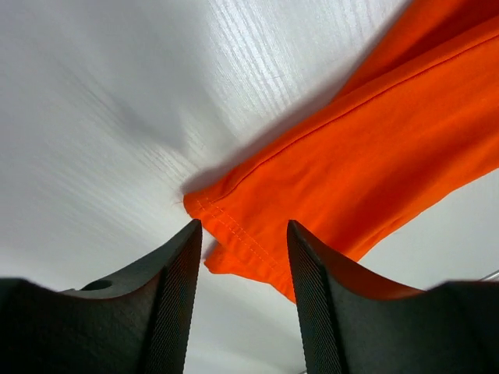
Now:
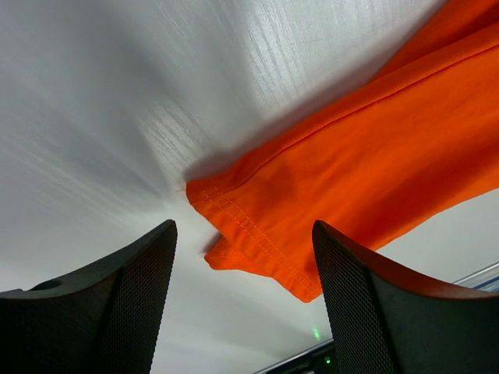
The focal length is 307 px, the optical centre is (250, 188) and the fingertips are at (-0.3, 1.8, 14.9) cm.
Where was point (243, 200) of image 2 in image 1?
[232, 208]
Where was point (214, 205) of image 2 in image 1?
[208, 213]
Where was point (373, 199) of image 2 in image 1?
[350, 206]
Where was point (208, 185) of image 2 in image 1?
[201, 196]
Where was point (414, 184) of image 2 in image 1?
[384, 190]
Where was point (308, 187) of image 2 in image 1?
[287, 196]
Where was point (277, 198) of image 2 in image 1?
[261, 206]
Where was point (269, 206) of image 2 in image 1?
[255, 213]
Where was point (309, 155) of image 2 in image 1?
[283, 168]
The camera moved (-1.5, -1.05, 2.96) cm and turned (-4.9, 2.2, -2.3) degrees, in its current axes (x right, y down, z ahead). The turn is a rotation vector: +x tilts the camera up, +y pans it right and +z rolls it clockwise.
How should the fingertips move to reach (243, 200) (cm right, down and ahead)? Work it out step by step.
Same point in image 1: (232, 208)
Lens distortion: small
With the camera's turn undone = (232, 208) rotated by (4.9, -2.2, 2.3) degrees = (220, 181)
Shift in x = 220 − 243 = -23 px
Pixels from centre = 220 − 250 = -30 px
Depth = (focal length × move right − pixels from centre × move ahead) ÷ shift = (307 × (-1.5) − (-30) × 2.96) ÷ (-23) = (-460.5 − (-88.8)) ÷ (-23) = -371.7 ÷ (-23) = 16.2 cm
Right of the camera = (x − centre x) × depth ÷ focal length = (243 − 250) × 16.2 ÷ 307 = -0.4 cm
Down from the camera = (y − centre y) × depth ÷ focal length = (200 − 188) × 16.2 ÷ 307 = 0.6 cm
Offset = (right, down, depth) − fingertips = (-0.4, 0.6, 16.2) − (-0.3, 1.8, 14.9) = (-0.1, -1.2, 1.3) cm
Would closing now pinch that exact spot? no
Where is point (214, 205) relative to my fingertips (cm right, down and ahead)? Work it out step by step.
Same point in image 1: (208, 213)
Lens distortion: small
With the camera's turn undone = (208, 213) rotated by (4.9, -2.2, 2.3) degrees = (196, 185)
Shift in y = 185 − 205 = -20 px
Pixels from centre = 185 − 188 = -3 px
Depth = (focal length × move down − pixels from centre × move ahead) ÷ shift = (307 × (-1.05) − (-3) × 2.96) ÷ (-20) = (-322.35 − (-8.88)) ÷ (-20) = -313.47 ÷ (-20) = 15.7 cm
Right of the camera = (x − centre x) × depth ÷ focal length = (214 − 250) × 15.7 ÷ 307 = -1.8 cm
Down from the camera = (y − centre y) × depth ÷ focal length = (205 − 188) × 15.7 ÷ 307 = 0.9 cm
Offset = (right, down, depth) − fingertips = (-1.8, 0.9, 15.7) − (-0.3, 1.8, 14.9) = (-1.5, -0.9, 0.8) cm
Would closing now pinch that exact spot? maybe
